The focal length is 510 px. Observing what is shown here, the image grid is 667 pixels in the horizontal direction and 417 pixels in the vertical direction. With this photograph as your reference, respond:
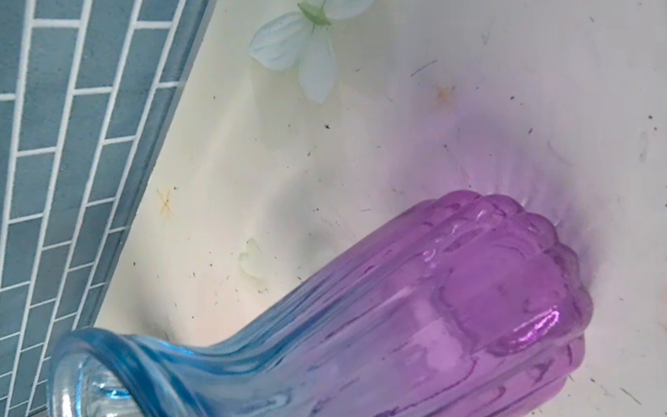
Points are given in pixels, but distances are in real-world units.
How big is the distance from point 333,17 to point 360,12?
0.073 ft

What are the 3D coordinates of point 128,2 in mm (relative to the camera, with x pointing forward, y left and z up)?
(384, 161, 150)

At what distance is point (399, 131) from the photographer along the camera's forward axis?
0.322 metres

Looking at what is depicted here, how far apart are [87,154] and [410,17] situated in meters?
0.346

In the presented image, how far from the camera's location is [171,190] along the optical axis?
1.648 ft

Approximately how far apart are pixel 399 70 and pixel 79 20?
24.4 centimetres

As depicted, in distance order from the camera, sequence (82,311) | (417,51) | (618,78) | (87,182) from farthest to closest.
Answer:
1. (82,311)
2. (87,182)
3. (417,51)
4. (618,78)

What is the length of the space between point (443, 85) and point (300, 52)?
0.111 meters

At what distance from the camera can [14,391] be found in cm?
79.2

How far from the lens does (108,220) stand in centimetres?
58.8

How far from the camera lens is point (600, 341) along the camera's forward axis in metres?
0.271

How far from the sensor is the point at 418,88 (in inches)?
12.15

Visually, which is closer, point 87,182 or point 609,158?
point 609,158

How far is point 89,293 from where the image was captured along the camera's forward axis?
69.4cm

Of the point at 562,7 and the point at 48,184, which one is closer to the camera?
the point at 562,7

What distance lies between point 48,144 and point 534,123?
40.3cm

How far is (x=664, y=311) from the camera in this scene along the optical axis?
254 millimetres

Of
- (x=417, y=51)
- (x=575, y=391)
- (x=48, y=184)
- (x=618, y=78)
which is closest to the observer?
(x=618, y=78)

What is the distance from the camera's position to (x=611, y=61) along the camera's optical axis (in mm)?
250

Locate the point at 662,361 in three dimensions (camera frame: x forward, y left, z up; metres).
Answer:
(0.258, -0.145, -0.065)

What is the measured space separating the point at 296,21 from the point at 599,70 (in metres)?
0.189

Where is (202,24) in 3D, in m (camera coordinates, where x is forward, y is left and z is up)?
(0.444, 0.117, 0.151)

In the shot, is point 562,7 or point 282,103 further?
point 282,103
